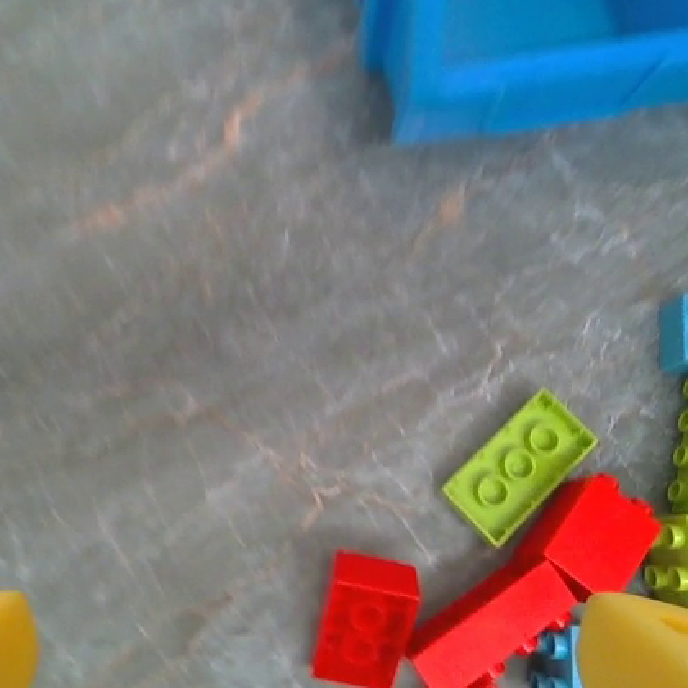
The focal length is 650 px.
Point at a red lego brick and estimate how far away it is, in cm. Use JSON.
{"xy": [372, 608], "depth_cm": 23.8}
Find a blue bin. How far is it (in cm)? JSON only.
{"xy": [539, 56], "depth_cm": 26.5}
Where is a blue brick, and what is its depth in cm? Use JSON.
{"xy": [554, 665], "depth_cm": 24.1}
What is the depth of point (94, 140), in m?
0.311
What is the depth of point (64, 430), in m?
0.276
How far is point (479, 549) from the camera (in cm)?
27.0
